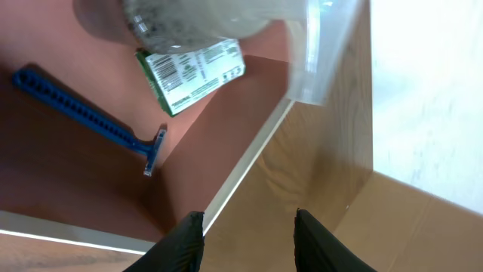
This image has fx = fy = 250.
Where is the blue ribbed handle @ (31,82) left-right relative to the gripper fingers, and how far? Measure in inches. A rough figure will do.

left: 5

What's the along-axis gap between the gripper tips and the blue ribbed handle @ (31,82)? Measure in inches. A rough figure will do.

3

